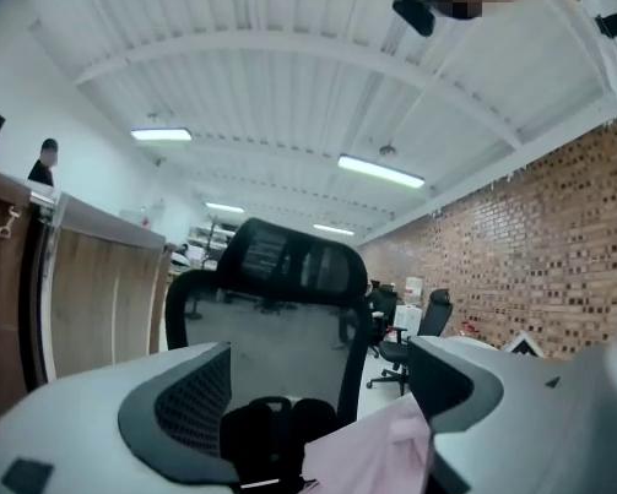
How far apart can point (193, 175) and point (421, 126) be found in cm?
499.8

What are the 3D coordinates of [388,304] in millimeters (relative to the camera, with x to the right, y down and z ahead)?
(1275, 936, 2731)

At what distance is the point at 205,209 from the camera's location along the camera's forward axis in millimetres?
5666

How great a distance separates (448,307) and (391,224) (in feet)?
10.041

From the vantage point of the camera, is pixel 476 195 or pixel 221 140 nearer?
pixel 476 195

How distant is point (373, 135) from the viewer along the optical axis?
211.3 cm

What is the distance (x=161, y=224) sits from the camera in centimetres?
405.4

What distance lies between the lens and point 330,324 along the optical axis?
45.9 cm

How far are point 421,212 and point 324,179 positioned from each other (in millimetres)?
1981

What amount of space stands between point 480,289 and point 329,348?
7.166 feet

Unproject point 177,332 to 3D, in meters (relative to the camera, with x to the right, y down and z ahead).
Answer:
(-0.262, 0.168, 0.308)

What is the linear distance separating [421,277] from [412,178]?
5.301 feet

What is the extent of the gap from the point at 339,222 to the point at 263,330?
5.320 m

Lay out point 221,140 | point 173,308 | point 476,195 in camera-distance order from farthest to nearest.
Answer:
point 221,140 → point 476,195 → point 173,308

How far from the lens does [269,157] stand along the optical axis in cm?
286.1

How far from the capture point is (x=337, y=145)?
2487 mm

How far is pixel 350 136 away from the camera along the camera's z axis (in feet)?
7.377

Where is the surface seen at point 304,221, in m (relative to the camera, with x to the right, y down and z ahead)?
(-0.117, -0.786, 5.575)

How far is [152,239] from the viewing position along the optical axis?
0.803 m

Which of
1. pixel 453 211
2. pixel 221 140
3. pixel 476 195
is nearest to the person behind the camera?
pixel 476 195

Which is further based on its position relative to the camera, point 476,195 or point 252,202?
point 252,202

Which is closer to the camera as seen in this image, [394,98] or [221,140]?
[394,98]

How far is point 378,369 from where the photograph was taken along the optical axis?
6.490ft
